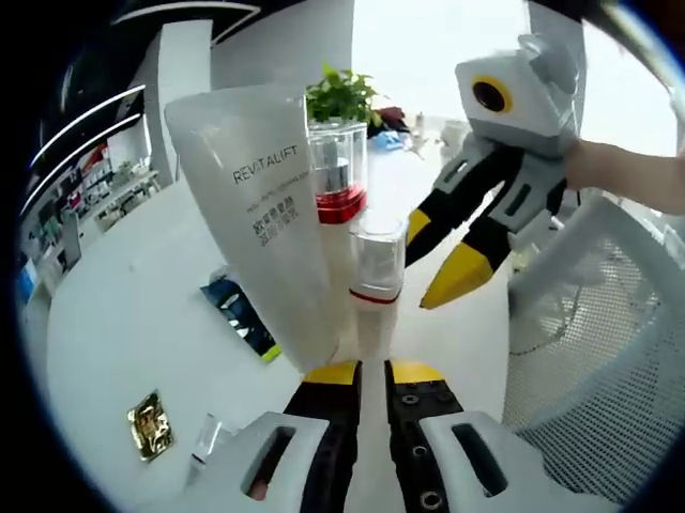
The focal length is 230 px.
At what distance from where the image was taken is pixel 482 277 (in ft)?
0.376

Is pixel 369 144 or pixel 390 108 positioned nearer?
pixel 369 144

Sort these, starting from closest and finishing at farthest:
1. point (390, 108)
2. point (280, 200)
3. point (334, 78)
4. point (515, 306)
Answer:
point (280, 200) → point (515, 306) → point (334, 78) → point (390, 108)

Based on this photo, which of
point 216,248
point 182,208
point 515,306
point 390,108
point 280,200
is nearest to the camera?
point 280,200

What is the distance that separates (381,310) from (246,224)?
89 mm

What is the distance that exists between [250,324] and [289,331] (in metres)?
0.126

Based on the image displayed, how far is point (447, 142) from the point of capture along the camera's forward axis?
0.731 metres

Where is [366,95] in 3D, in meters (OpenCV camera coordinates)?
(0.006, -0.687, 0.745)

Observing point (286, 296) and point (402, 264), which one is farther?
point (402, 264)

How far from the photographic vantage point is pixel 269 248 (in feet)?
0.236

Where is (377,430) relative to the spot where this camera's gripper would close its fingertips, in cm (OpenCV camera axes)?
(1.1, 7.1, 0.8)

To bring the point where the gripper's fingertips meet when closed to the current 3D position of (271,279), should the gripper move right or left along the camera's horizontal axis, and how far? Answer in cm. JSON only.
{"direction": "left", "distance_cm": 3.2}

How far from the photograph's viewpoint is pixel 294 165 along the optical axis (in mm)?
77

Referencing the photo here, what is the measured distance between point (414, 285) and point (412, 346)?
0.076 meters

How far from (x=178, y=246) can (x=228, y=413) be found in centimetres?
32.7

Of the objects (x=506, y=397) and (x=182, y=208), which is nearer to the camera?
(x=506, y=397)

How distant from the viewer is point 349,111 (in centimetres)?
72.4

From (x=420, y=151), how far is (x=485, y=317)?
2.374ft

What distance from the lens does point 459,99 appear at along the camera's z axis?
1.545m

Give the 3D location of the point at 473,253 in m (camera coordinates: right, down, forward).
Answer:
(0.060, -0.005, 0.116)

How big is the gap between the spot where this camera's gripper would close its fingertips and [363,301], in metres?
0.029

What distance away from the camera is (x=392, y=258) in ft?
0.355

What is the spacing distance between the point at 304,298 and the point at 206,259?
27.8 centimetres

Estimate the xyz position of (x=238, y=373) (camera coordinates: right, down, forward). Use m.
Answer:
(-0.111, 0.097, 0.159)

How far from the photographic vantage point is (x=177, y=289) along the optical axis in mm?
230

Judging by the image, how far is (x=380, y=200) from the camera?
0.408 metres

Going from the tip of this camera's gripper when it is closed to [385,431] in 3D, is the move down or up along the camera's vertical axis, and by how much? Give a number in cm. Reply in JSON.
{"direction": "down", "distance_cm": 7.2}
